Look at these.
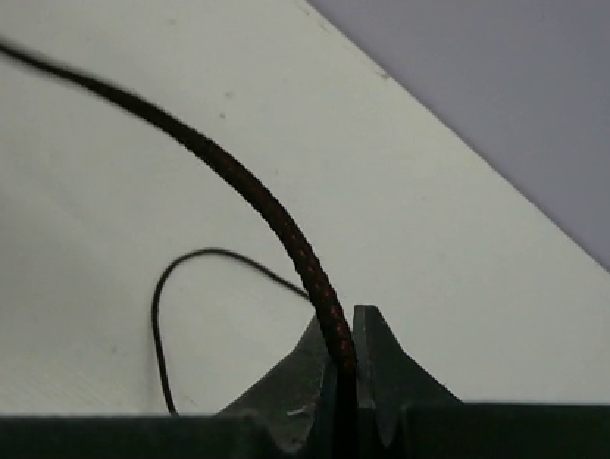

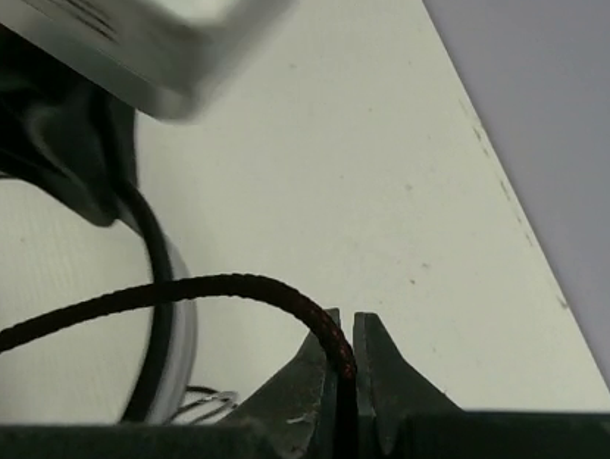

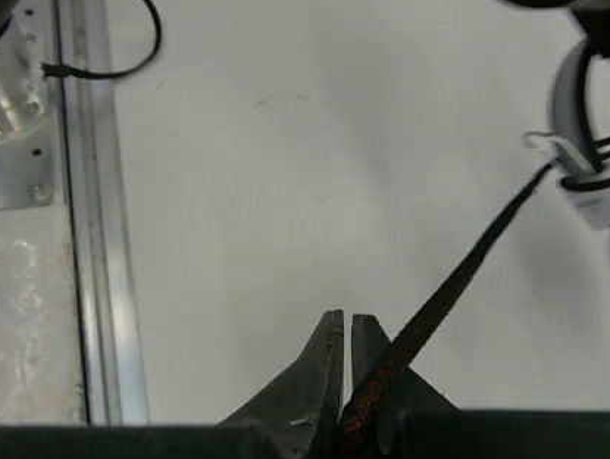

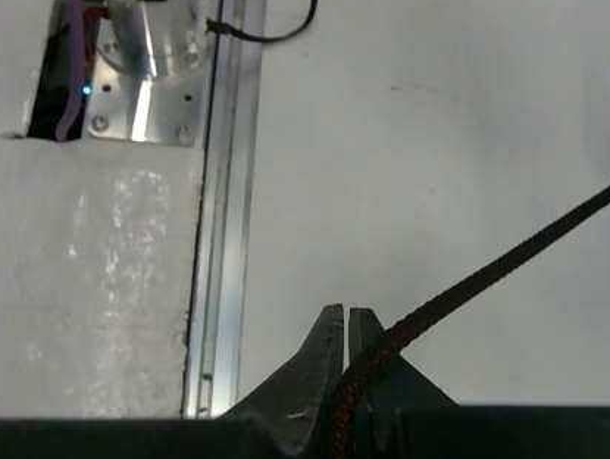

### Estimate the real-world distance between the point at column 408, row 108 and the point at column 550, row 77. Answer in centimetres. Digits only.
15.0

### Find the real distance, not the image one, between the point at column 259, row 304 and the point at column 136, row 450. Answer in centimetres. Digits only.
39.9

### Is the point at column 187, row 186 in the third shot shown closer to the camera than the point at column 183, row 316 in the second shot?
No

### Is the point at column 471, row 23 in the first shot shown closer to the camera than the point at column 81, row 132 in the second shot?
No

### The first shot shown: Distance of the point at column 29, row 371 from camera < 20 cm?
No

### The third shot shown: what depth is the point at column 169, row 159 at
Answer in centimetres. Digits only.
44.9

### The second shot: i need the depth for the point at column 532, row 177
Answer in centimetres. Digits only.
68.8

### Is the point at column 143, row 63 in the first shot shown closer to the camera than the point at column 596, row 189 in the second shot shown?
Yes

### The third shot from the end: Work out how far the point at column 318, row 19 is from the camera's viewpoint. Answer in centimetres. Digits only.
67.2

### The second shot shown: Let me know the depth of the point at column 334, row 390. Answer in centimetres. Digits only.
9.0

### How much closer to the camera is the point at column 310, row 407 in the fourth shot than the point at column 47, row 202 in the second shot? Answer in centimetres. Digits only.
38.2

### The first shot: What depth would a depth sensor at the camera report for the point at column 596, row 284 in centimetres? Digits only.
67.4

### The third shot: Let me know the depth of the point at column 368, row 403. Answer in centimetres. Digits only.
8.3

